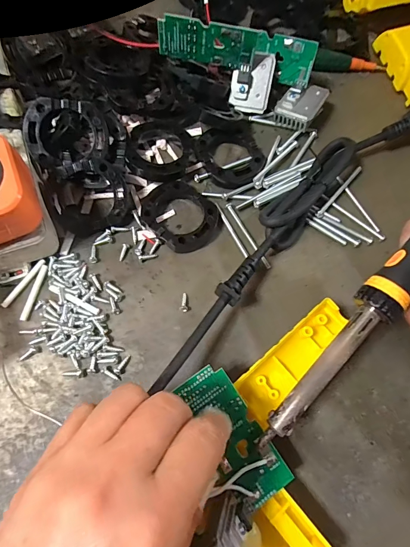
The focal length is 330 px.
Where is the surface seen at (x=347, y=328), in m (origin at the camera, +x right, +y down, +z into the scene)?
(0.080, 0.031, 0.185)

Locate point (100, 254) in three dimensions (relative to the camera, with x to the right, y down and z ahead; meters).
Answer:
(-0.080, -0.014, 0.253)

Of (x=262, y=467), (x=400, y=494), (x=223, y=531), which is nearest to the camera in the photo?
(x=223, y=531)

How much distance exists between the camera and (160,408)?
0.465 ft

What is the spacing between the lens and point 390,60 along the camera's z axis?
0.31m

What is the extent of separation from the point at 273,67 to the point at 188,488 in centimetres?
30.4

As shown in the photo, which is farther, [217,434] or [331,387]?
[331,387]

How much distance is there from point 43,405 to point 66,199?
0.15 metres

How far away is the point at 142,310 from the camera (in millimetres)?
241

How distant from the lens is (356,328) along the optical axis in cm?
18.4

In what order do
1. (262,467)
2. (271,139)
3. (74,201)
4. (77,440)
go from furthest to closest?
1. (271,139)
2. (74,201)
3. (262,467)
4. (77,440)

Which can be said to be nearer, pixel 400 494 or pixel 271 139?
pixel 400 494

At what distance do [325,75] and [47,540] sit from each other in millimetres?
385

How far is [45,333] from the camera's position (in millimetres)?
229

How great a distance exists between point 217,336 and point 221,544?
115 mm

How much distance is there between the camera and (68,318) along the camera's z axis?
0.23 m

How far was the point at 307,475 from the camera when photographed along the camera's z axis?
8.19 inches

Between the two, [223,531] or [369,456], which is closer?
[223,531]

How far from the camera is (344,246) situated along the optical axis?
0.26 metres

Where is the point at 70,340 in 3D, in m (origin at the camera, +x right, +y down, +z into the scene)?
(-0.092, 0.046, 0.227)

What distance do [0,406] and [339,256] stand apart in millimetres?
264

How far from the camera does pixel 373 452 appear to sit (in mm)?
213

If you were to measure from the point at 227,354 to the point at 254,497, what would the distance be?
0.08m
